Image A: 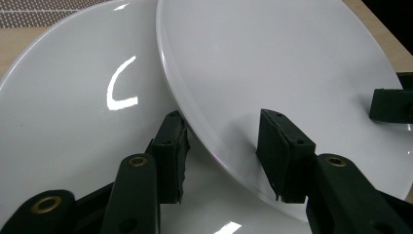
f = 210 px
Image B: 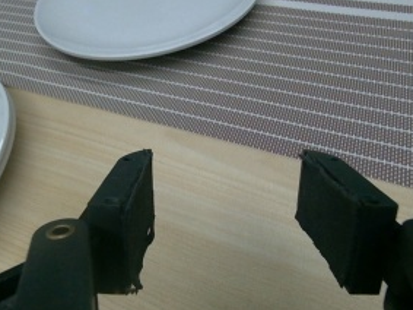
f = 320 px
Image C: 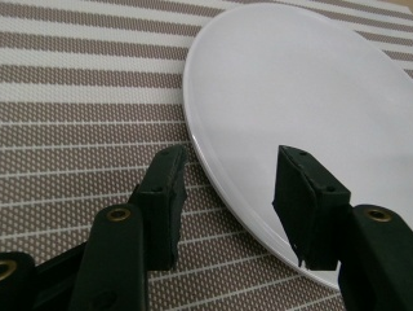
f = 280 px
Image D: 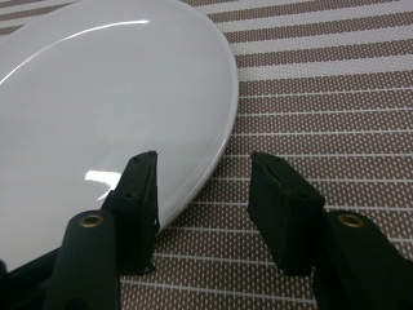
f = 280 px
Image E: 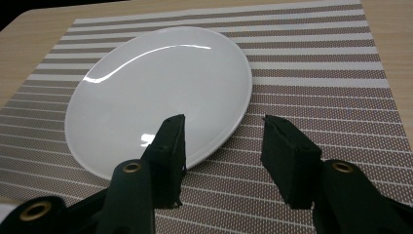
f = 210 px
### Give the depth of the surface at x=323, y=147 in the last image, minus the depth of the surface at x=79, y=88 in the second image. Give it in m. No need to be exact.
-0.06 m.

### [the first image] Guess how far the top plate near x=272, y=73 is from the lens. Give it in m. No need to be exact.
0.14 m.

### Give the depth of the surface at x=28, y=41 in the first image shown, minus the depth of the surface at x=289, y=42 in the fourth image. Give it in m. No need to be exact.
-0.06 m.

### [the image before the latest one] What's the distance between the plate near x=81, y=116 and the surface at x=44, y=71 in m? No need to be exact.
0.06 m.

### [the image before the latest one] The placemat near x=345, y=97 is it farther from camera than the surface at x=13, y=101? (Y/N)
N.

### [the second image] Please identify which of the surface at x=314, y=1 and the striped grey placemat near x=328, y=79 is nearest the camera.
The striped grey placemat near x=328, y=79.

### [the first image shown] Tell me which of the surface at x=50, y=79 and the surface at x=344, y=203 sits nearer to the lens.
The surface at x=344, y=203.

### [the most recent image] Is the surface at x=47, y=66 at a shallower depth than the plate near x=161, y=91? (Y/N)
N.

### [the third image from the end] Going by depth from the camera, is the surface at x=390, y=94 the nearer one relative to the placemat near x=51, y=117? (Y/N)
N.

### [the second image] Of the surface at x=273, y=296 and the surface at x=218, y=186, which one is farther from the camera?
The surface at x=218, y=186.

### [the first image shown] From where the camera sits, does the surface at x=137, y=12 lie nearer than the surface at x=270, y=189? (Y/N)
N.

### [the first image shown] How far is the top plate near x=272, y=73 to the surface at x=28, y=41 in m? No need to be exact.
0.15 m.

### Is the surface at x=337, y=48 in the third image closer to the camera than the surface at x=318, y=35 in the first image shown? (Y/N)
N.

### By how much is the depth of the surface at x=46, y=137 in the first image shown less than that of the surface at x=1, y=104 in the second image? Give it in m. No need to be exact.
0.10 m.

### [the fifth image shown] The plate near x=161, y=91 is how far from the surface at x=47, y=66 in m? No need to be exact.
0.21 m.

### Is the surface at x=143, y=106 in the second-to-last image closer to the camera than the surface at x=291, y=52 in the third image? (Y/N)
Y.

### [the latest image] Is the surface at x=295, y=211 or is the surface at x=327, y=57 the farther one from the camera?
The surface at x=327, y=57.

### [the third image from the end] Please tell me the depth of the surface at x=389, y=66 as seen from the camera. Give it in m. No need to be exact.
0.22 m.

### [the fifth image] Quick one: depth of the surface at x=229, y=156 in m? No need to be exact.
0.19 m.

